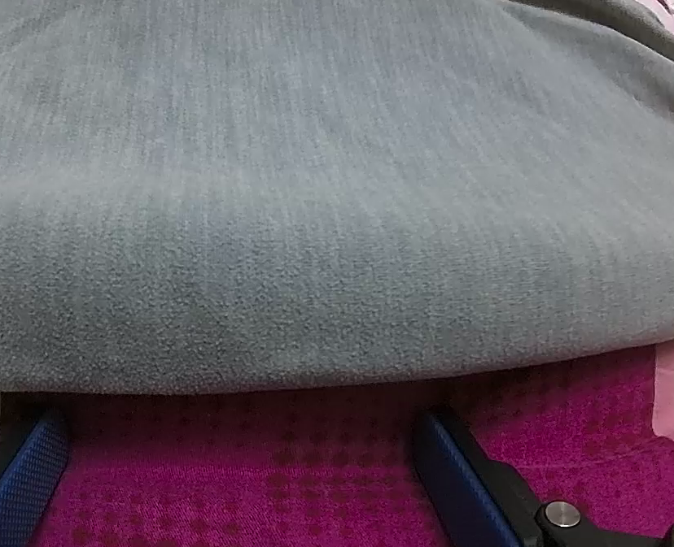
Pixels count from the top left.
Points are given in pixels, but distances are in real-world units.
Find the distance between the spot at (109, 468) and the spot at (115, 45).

4.8 in.

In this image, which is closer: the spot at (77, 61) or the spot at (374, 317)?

The spot at (374, 317).

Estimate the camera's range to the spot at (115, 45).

5.2 in.

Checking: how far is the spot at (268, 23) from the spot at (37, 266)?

4.2 in.

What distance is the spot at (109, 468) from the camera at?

3.7 in.

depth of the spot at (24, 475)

3.0 in.

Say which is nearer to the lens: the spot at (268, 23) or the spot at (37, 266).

The spot at (37, 266).

